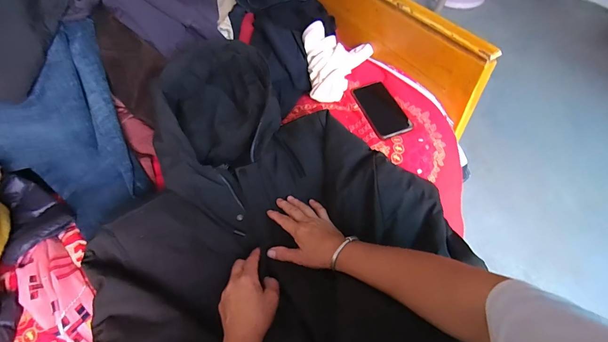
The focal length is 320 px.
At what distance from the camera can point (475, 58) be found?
0.559 m

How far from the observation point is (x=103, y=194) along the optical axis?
0.636m

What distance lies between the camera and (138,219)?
513 millimetres

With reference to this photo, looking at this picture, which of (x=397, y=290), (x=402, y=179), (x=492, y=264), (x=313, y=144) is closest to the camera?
(x=397, y=290)

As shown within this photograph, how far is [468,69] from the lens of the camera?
1.903 feet

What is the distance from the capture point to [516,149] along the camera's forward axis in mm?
1483

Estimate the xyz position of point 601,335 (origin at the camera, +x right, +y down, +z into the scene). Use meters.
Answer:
(0.217, 0.120, 0.236)

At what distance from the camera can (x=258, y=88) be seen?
66.9cm

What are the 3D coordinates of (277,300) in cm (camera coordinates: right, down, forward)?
(-3.6, 18.0, 45.1)

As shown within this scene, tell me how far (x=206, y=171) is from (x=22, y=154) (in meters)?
0.354

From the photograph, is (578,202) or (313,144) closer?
(313,144)

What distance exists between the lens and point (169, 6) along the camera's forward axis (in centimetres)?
71.1

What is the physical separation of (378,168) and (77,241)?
1.767 feet

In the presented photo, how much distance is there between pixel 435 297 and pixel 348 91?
50.6cm

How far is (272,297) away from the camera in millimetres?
447

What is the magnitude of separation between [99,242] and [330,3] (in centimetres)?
76.2

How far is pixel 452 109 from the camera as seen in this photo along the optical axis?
0.662 m

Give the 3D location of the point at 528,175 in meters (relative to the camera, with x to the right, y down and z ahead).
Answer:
(0.985, 0.020, 1.421)

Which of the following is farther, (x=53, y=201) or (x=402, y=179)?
(x=53, y=201)

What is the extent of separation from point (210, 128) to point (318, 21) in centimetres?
37.0

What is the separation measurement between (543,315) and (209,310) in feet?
1.284

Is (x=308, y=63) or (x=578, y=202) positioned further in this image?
(x=578, y=202)

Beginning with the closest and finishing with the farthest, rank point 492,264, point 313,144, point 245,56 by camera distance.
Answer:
point 313,144 < point 245,56 < point 492,264
